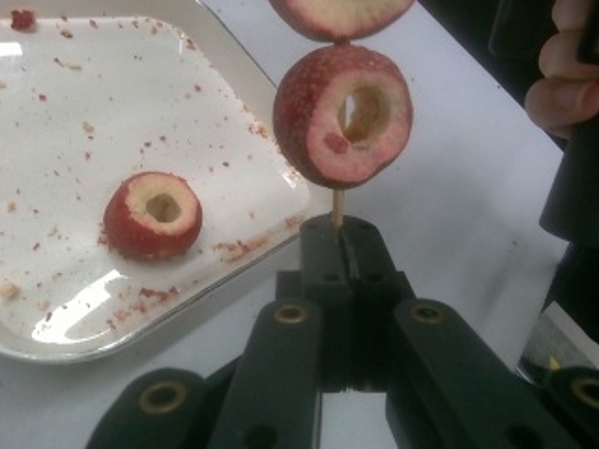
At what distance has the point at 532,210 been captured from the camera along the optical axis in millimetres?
313

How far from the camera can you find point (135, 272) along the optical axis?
13.4 centimetres

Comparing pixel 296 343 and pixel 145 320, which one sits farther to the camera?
pixel 145 320

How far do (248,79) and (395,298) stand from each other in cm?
15.9

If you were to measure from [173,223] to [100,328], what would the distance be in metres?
0.038

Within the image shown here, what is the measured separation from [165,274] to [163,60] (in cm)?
11.1

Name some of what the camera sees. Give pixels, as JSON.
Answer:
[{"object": "skewer", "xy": [336, 206]}]

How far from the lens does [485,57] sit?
1.415 ft

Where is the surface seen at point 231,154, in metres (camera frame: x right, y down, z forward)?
(-0.031, -0.032, 0.184)

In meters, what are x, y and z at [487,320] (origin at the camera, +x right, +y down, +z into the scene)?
(0.101, 0.052, 0.218)

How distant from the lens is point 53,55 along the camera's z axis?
6.43 inches

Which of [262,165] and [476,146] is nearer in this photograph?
[262,165]

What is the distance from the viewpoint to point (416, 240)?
223 millimetres

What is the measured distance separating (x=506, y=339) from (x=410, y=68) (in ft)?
0.743

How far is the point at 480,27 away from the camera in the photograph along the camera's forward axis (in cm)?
44.3

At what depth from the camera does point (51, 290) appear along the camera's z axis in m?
0.119

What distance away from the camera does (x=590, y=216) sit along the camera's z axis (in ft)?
0.509

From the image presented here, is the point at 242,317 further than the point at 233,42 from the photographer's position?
No
